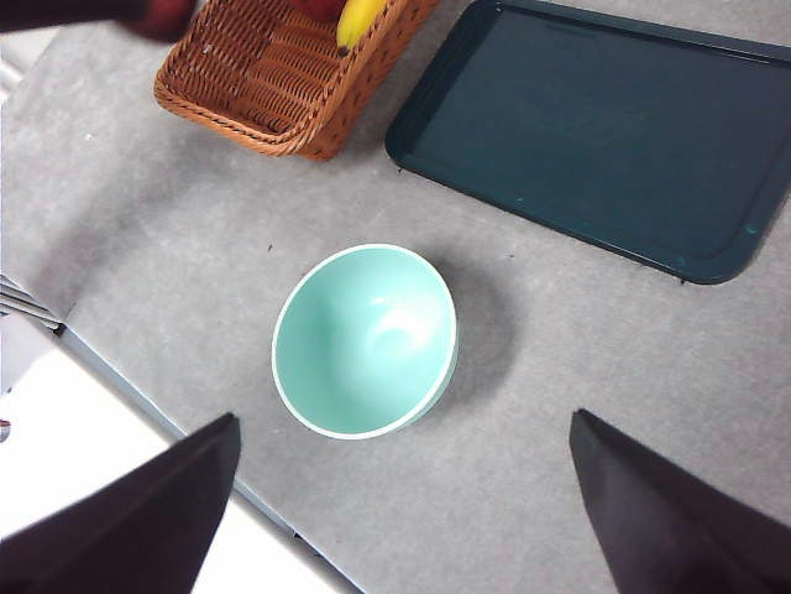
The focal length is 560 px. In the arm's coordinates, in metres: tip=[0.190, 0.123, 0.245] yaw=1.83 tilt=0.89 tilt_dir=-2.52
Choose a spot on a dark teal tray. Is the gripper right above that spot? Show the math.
Dark teal tray: pixel (635, 136)
Going straight down, the gripper lands at: (561, 511)
Gap right in the image ≈ 0.075 m
Gap up in the image ≈ 0.227 m
Image right, in the arm's axes = (cos(yaw), sin(yaw)) = (cos(1.83), sin(1.83)) = (-0.256, 0.967)
Image up, in the arm's axes = (-sin(yaw), cos(yaw)) = (-0.967, -0.256)
Move = gap right × image right + gap up × image up = 0.075 × (-0.256, 0.967) + 0.227 × (-0.967, -0.256) = (-0.239, 0.014) m
New position = tip + move = (0.190, 0.123) + (-0.239, 0.014) = (-0.049, 0.137) m
Distance to move = √((-0.239)² + 0.014²) = 0.239 m
Lined up (within 0.02 m)? 0.239 ≥ 0.02, so no
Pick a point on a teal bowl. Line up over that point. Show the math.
Teal bowl: pixel (363, 340)
Going straight down, the gripper lands at: (561, 511)
Gap right in the image ≈ -0.119 m
Gap up in the image ≈ 0.111 m
Image right, in the arm's axes = (cos(yaw), sin(yaw)) = (cos(1.83), sin(1.83)) = (-0.256, 0.967)
Image up, in the arm's axes = (-sin(yaw), cos(yaw)) = (-0.967, -0.256)
Move = gap right × image right + gap up × image up = -0.119 × (-0.256, 0.967) + 0.111 × (-0.967, -0.256) = (-0.077, -0.143) m
New position = tip + move = (0.190, 0.123) + (-0.077, -0.143) = (0.113, -0.020) m
Distance to move = √((-0.077)² + (-0.143)²) = 0.162 m
Lined up already (within 0.02 m)? 0.162 ≥ 0.02, so no
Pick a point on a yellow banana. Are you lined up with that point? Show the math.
Yellow banana: pixel (350, 34)
Going straight down, the gripper lands at: (561, 511)
Gap right in the image ≈ -0.113 m
Gap up in the image ≈ 0.343 m
Image right, in the arm's axes = (cos(yaw), sin(yaw)) = (cos(1.83), sin(1.83)) = (-0.256, 0.967)
Image up, in the arm's axes = (-sin(yaw), cos(yaw)) = (-0.967, -0.256)
Move = gap right × image right + gap up × image up = -0.113 × (-0.256, 0.967) + 0.343 × (-0.967, -0.256) = (-0.303, -0.197) m
New position = tip + move = (0.190, 0.123) + (-0.303, -0.197) = (-0.113, -0.074) m
Distance to move = √((-0.303)² + (-0.197)²) = 0.361 m
Lined up (within 0.02 m)? 0.361 ≥ 0.02, so no
